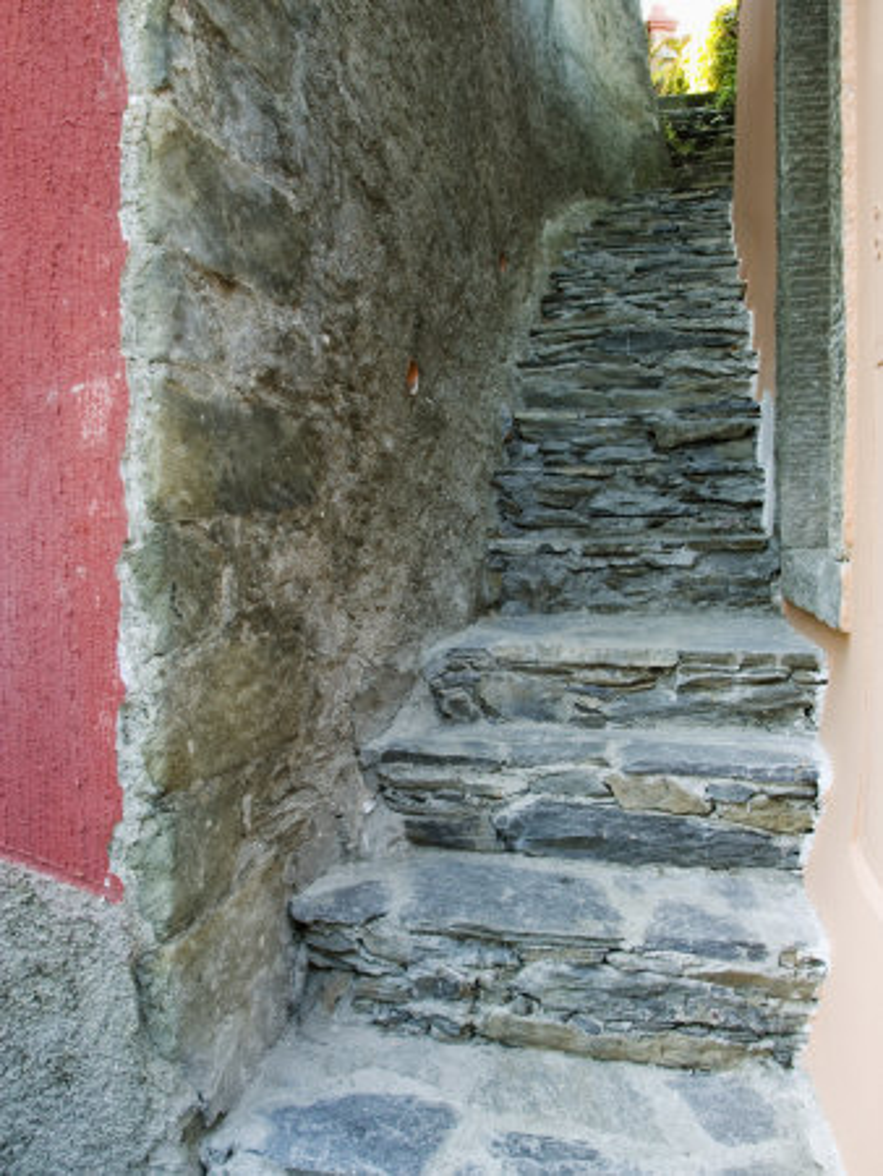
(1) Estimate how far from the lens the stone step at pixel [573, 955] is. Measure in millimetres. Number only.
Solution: 2015
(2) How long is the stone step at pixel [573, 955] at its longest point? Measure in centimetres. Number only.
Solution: 88.0
